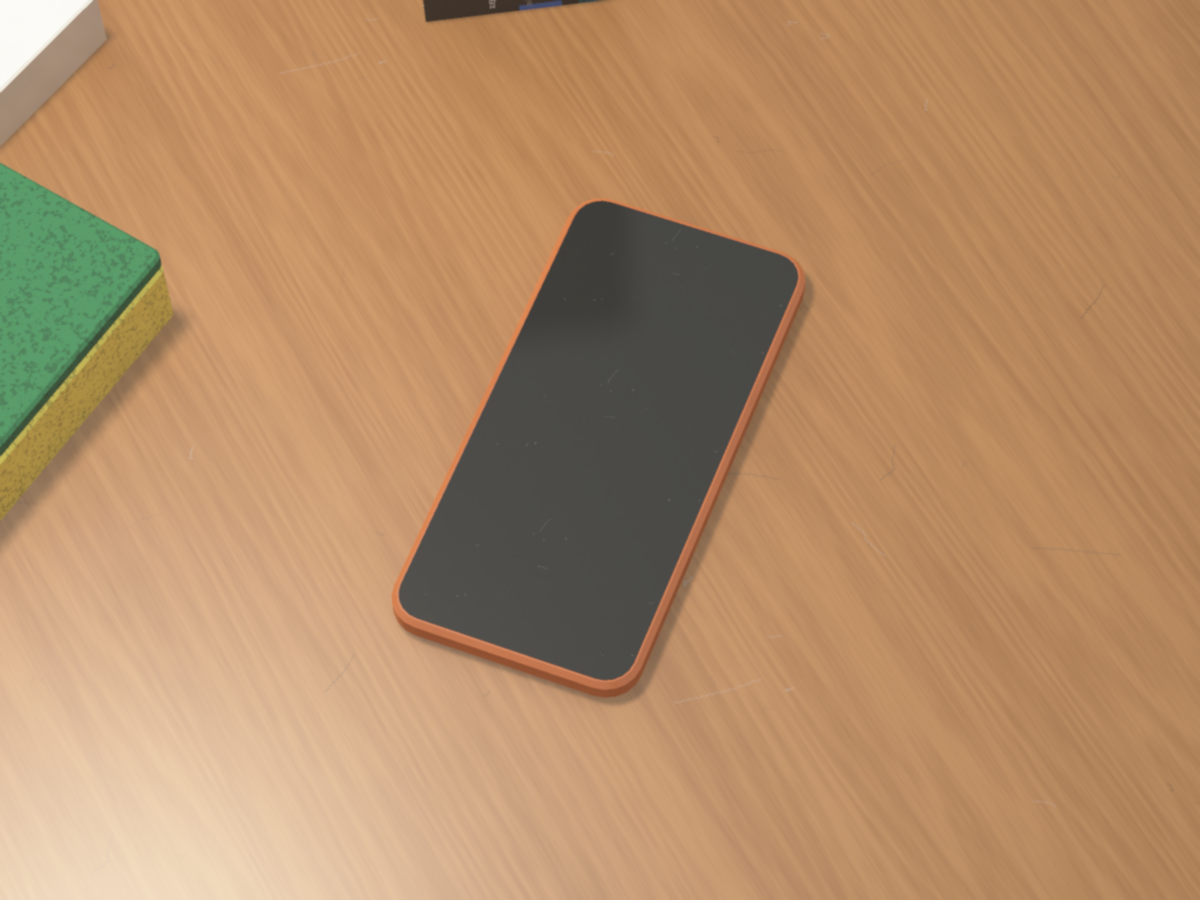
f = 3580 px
**Question:** Could you tell me the width of the phone (cm)? No need to be exact.
**Answer:** 7 cm

**Question:** i need the depth for the phone
(in cm) No need to be exact.
**Answer:** 102 cm

